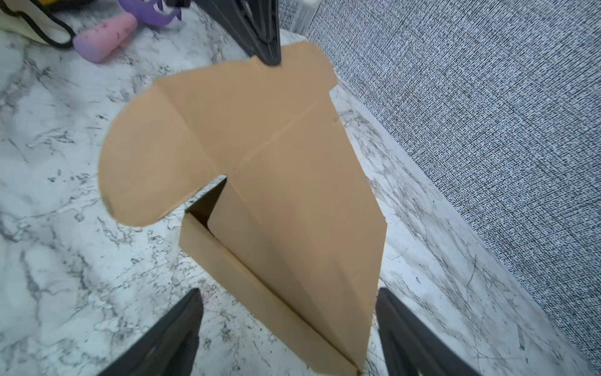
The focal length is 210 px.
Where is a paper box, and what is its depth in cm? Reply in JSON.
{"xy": [285, 232], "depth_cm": 12.2}
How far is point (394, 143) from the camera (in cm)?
52.9
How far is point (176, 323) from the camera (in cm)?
7.2
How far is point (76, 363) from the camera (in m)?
0.121
